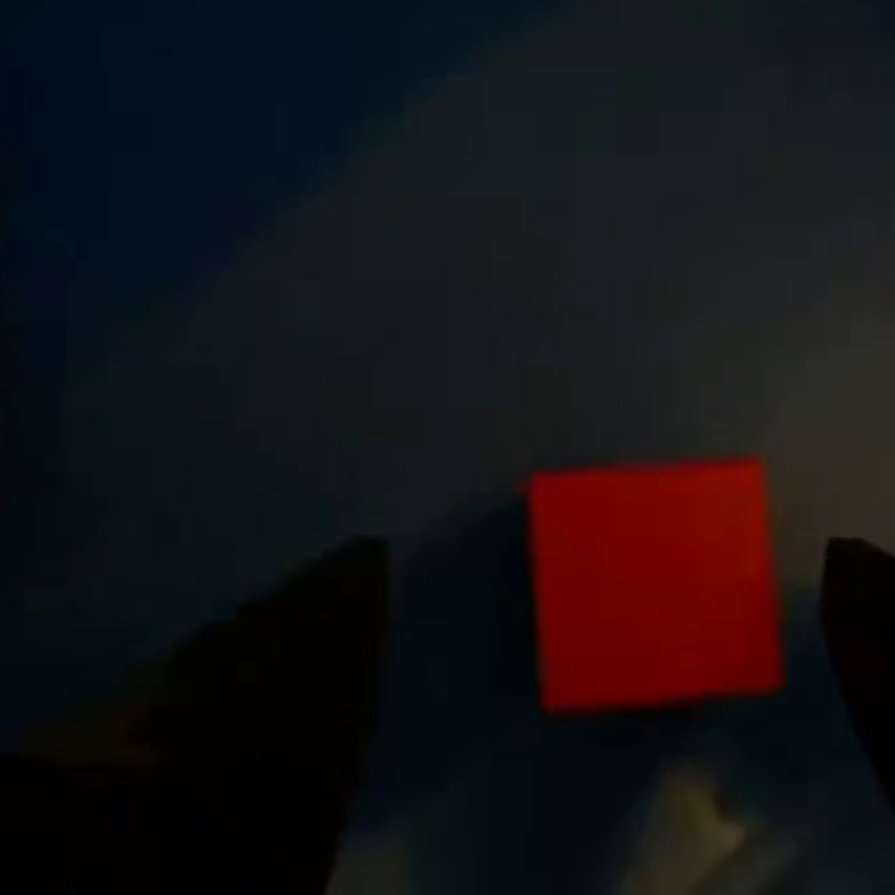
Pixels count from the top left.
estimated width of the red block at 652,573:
28 mm
